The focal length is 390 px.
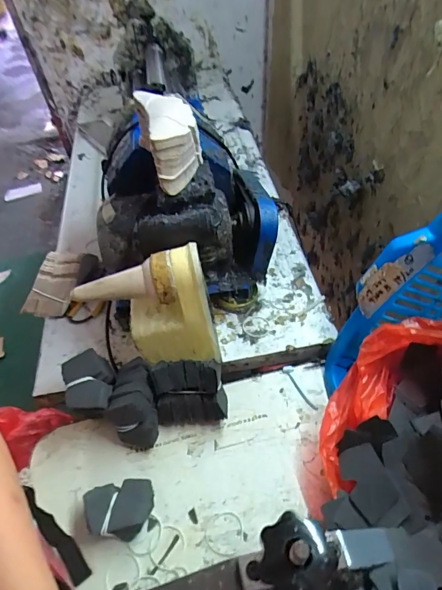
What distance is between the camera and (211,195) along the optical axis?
0.59m

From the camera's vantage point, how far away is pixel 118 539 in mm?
506

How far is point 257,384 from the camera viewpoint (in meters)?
0.65

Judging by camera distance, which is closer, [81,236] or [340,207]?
[81,236]

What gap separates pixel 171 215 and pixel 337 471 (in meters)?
0.42

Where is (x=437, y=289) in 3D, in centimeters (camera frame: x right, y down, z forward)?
(30.8, -0.8, 55.3)

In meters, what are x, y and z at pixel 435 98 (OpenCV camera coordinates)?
(0.417, -0.382, 0.757)

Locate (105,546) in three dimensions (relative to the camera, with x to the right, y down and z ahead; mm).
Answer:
(-148, 323, 499)

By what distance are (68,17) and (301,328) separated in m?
1.33

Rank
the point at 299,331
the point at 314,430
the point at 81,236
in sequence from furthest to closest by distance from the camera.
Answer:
1. the point at 81,236
2. the point at 299,331
3. the point at 314,430

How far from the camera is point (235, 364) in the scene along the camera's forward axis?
66.1 cm

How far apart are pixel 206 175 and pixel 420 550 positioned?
20.75 inches

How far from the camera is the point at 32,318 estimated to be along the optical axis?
6.245 feet

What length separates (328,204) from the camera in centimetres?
118.3

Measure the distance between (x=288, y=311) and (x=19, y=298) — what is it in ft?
5.54

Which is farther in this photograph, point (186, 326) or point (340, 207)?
point (340, 207)

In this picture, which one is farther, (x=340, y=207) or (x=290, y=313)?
(x=340, y=207)

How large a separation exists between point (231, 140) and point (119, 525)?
1.04 metres

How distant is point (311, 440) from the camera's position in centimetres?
58.4

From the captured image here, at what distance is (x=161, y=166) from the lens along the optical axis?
0.54 m

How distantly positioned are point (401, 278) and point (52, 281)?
584 millimetres

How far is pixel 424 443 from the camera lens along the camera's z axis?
443 millimetres

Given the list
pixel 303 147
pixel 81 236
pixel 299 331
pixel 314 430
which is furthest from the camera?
pixel 303 147
